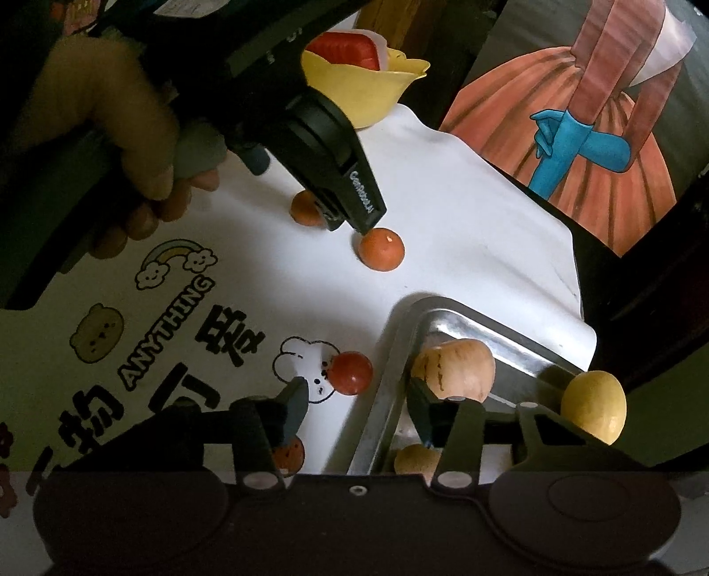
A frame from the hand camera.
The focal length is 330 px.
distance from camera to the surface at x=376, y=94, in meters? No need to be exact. Close to 0.29 m.
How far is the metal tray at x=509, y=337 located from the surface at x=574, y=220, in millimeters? Just about 663 mm.
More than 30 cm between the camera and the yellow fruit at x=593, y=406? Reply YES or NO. NO
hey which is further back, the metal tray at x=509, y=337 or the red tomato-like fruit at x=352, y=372 That would be the metal tray.
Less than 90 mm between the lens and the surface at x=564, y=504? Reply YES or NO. YES
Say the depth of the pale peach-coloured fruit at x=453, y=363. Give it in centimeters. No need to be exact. The camera is 17 cm from the pale peach-coloured fruit at x=453, y=363.
